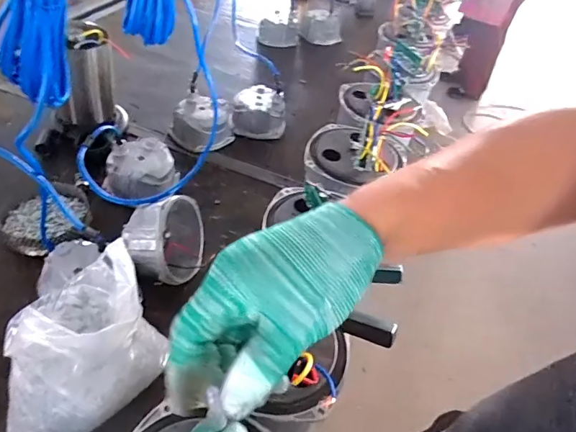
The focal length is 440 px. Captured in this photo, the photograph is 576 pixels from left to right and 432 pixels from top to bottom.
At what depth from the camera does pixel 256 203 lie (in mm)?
869

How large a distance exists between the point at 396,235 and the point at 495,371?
1491 mm

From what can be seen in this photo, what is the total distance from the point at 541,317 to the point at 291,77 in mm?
1095

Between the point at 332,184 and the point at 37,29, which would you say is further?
the point at 332,184

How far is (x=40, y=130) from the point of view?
0.86m

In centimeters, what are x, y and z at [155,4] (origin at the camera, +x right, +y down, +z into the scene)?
(-19.4, -31.0, 62.6)

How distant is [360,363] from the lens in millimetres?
1487

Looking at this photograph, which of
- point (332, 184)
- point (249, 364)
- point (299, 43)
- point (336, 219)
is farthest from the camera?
point (299, 43)

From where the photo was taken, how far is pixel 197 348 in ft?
0.81

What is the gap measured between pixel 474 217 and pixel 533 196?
2.22 inches

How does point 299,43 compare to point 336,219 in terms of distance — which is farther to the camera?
point 299,43

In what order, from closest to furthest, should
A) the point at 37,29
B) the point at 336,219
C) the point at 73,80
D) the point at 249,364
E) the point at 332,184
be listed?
the point at 249,364 < the point at 336,219 < the point at 37,29 < the point at 332,184 < the point at 73,80

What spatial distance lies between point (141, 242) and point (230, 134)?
0.48m

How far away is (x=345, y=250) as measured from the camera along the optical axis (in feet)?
0.85

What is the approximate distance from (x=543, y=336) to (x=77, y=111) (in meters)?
1.51

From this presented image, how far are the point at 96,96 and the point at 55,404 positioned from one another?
2.038 ft

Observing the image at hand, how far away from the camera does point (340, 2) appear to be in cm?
168.2

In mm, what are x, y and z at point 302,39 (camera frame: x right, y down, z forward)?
(47, -583, 1449)

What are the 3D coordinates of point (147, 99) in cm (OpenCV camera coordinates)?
(-36.8, -30.5, 111.9)

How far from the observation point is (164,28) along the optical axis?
651 mm

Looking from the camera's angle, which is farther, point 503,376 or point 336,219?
point 503,376

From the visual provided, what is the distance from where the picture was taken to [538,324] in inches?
57.41

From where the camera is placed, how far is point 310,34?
1463 mm
